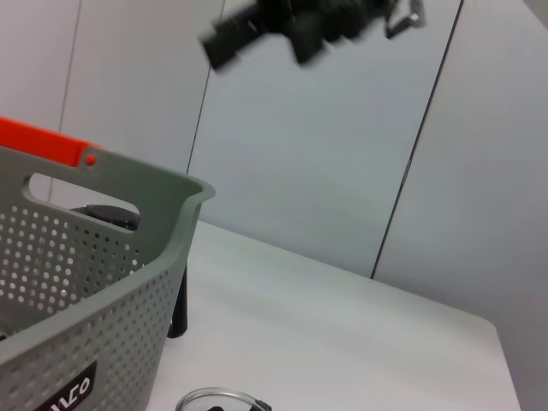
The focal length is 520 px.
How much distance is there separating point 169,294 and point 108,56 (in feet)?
1.304

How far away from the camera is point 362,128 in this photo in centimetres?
89.8

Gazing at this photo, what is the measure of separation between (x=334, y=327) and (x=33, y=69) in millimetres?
464

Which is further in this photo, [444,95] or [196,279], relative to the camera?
[444,95]

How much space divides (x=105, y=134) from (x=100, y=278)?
304 millimetres

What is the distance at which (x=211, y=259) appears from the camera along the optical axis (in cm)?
80.4

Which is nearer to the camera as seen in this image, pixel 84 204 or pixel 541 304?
pixel 84 204

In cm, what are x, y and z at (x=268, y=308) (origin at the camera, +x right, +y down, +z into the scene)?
(0.0, 13.1, 68.3)

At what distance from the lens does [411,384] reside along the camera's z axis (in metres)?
0.590

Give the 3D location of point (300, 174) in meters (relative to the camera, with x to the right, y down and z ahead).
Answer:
(0.058, -0.063, 0.939)

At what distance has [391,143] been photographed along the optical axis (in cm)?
89.1

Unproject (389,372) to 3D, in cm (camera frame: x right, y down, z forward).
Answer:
(13.9, 18.9, 60.3)

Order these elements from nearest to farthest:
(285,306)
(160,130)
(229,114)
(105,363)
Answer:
(105,363) → (285,306) → (160,130) → (229,114)

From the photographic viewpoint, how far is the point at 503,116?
845 mm

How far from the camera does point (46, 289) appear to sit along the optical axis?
472 mm

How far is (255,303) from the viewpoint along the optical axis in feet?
2.256

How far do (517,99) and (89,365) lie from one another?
786 millimetres

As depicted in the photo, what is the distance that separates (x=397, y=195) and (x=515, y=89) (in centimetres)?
24.6

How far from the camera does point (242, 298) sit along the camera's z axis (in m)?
0.692

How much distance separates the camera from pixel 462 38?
84.1cm

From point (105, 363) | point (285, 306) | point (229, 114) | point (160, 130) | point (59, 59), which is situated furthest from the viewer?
point (229, 114)

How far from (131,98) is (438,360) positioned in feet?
1.779

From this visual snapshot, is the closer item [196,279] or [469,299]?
[196,279]
